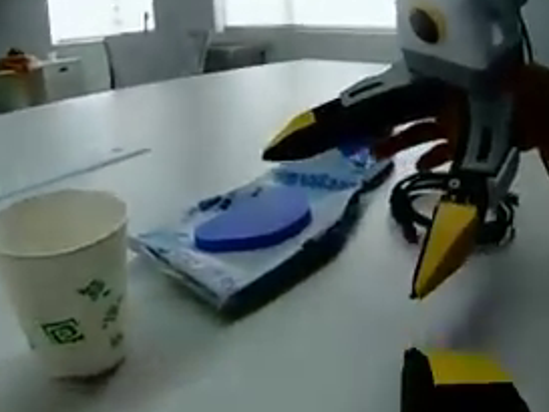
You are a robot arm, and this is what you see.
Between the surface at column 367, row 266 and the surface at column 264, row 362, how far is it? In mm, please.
107 mm.
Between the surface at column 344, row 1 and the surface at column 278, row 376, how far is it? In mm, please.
2350 mm.
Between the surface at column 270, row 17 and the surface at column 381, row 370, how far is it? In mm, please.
2532 mm.
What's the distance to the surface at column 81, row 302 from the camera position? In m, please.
0.162 m.
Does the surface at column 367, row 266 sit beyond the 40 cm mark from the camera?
No.
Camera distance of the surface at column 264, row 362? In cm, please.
20.5 cm.
